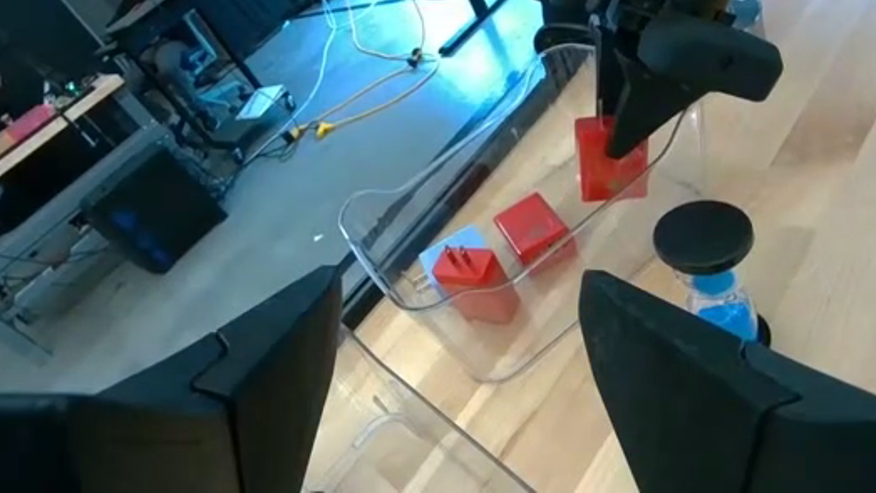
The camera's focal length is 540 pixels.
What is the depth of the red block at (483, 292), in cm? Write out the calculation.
True size: about 6.9 cm
Edges: (451, 249), (506, 323)
Size in the image = sqrt((506 - 451)^2 + (323 - 249)^2) = 92 px
Depth = focal length * true size / size in the image = 540 * 6.9 / 92 = 40.5 cm
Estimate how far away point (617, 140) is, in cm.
35.2
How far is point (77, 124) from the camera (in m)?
2.558
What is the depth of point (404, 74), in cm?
311.5
